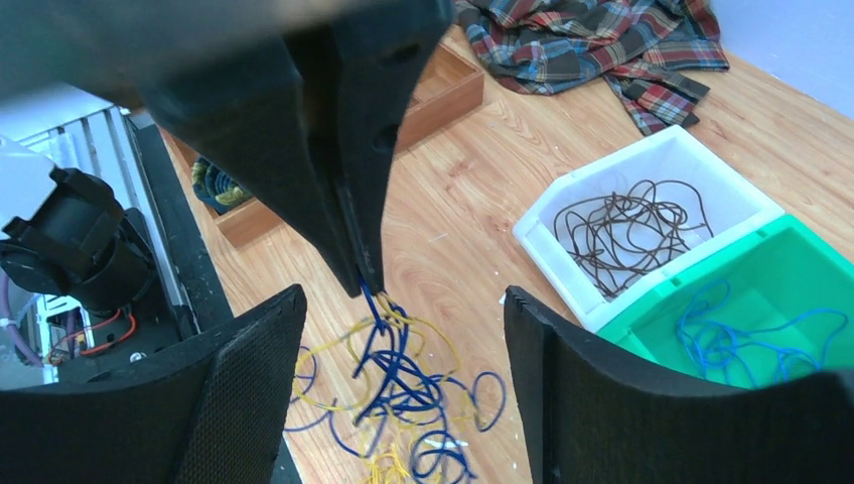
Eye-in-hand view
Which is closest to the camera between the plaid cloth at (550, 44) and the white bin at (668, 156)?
the white bin
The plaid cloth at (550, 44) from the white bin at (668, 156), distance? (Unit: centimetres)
~24.8 cm
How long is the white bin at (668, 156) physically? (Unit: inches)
~7.4 in
